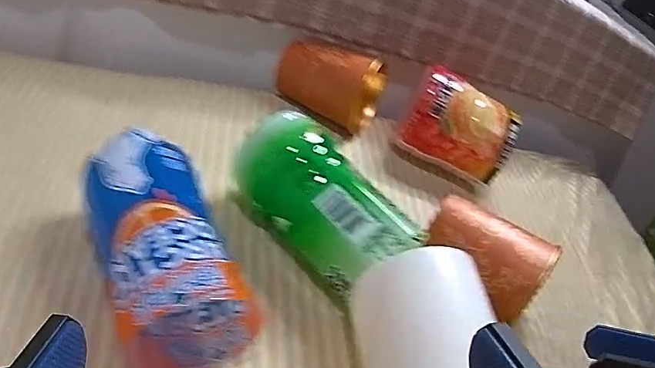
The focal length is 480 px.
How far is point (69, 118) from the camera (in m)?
0.333
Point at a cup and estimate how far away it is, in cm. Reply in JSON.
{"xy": [337, 83], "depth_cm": 38.2}
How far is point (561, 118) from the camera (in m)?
0.509
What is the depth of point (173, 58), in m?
0.422
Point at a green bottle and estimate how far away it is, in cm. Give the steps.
Pixel: (298, 187)
Endpoints: (279, 241), (354, 169)
Size in pixels = √((354 - 279)² + (241 - 169)²) = 104 px
True size ≈ 6.4 cm
Depth = focal length × true size / size in pixels = 480 × 6.4 / 104 = 29.5 cm
